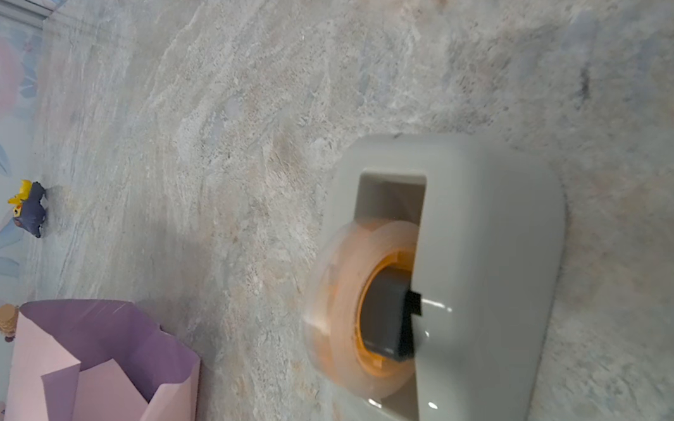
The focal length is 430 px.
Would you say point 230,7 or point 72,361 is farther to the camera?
point 230,7

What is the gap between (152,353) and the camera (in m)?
0.315

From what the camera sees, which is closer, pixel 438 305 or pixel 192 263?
pixel 438 305

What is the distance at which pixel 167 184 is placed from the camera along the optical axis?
1.104ft

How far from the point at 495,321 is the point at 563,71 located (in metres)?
0.080

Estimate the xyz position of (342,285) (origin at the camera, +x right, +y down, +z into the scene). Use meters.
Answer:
(0.001, 0.019, 0.111)

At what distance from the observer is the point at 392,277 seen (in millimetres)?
111

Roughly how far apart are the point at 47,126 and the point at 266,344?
0.588m

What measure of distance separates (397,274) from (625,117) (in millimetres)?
80

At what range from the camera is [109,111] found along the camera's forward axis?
451mm

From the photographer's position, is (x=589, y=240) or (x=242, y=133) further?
(x=242, y=133)

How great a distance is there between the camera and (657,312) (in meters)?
0.113

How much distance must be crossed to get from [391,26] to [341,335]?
0.137 meters

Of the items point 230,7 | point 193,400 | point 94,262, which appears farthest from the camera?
point 94,262

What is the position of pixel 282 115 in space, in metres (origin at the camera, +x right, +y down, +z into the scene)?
(-0.031, -0.048, 0.242)

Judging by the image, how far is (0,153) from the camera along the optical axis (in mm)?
728

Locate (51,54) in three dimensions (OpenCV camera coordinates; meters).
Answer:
(-0.428, -0.216, 0.659)

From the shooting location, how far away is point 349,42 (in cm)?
21.1

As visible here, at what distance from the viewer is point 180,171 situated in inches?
12.73

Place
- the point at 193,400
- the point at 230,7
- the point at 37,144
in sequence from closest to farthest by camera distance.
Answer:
the point at 193,400 < the point at 230,7 < the point at 37,144

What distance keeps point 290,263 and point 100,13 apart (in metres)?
0.429

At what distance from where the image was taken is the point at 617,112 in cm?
12.6

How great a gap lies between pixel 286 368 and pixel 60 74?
1.927 ft
